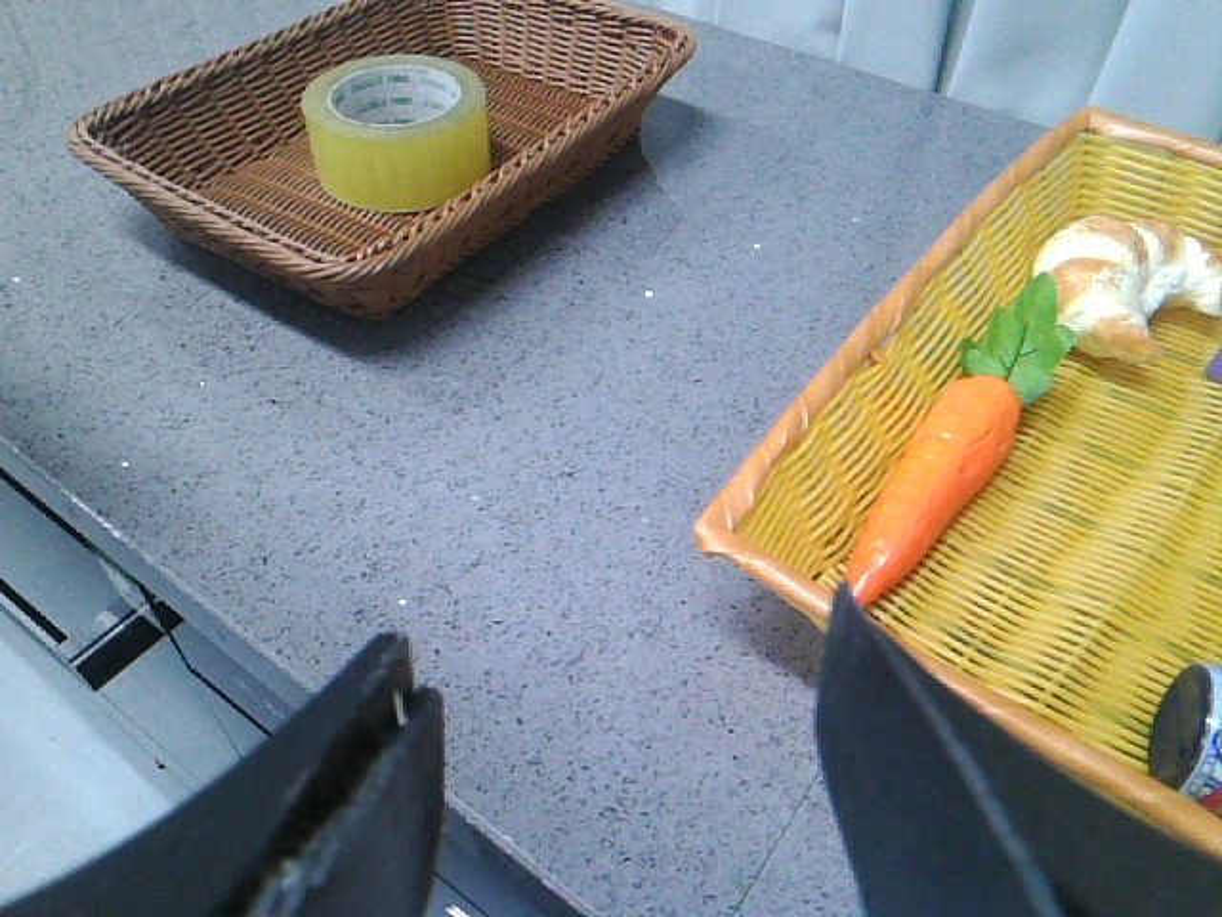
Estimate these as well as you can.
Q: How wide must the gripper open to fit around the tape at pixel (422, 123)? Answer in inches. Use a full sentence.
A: To grasp the tape at pixel (422, 123), the gripper must open about 4.2 in.
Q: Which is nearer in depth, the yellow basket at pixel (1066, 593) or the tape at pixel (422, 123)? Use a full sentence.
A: In this photo, of the yellow basket at pixel (1066, 593) and the tape at pixel (422, 123), the one closer to the camera is the yellow basket.
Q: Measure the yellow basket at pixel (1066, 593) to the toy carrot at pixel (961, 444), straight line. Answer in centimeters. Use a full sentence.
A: As the crow flies, the yellow basket at pixel (1066, 593) to the toy carrot at pixel (961, 444) is 7.4 cm.
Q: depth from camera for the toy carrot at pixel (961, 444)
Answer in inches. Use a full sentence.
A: The camera sees the toy carrot at pixel (961, 444) at a depth of 16.1 in.
